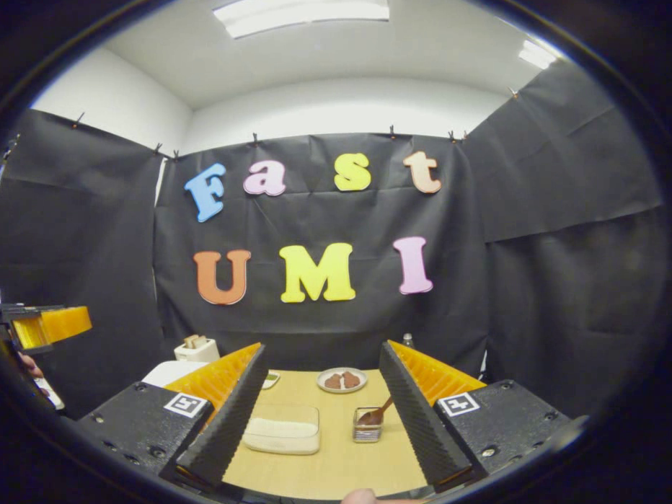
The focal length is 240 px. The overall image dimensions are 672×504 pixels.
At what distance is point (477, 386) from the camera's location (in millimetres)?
76

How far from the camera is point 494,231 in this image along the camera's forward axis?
1.061 m

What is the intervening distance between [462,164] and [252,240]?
1.437 meters

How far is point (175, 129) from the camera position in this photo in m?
1.406

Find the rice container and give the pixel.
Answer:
[283, 432]

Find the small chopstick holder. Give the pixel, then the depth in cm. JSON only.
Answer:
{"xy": [366, 428], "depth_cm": 42.5}

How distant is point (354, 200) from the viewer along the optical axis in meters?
1.227

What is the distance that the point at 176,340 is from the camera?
887mm

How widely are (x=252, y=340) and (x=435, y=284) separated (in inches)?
38.45

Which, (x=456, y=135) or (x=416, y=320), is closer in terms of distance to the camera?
(x=416, y=320)

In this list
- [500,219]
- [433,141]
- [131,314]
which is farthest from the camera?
[433,141]

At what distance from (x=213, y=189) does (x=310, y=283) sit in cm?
77.9

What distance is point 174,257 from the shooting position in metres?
0.964

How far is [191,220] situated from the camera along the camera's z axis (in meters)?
1.036

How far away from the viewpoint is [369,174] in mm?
1269

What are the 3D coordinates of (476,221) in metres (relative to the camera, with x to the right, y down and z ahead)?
(0.827, -0.203, 1.179)

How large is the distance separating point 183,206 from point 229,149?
1.588 ft

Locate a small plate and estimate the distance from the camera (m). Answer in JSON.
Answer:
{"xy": [342, 380], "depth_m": 0.807}

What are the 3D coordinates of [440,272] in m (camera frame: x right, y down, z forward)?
(0.545, 0.117, 1.125)

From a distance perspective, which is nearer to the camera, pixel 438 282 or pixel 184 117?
pixel 438 282
